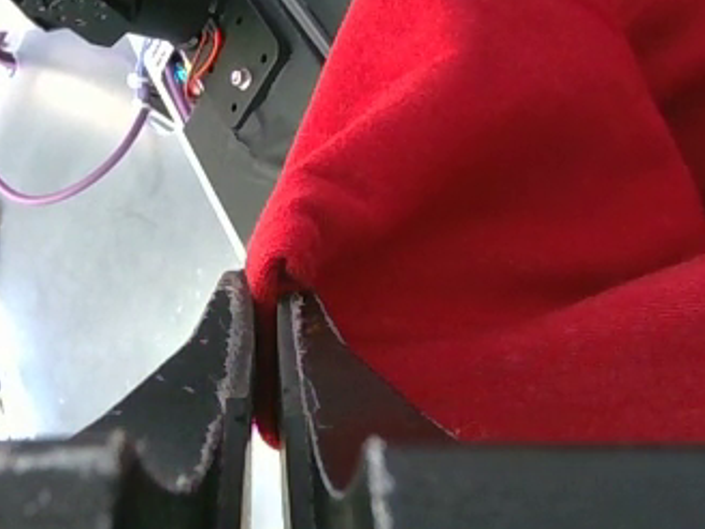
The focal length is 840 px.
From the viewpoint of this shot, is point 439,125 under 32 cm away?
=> Yep.
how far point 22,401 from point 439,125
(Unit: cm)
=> ~68.3 cm.
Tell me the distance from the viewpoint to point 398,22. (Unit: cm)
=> ~21.5 cm.
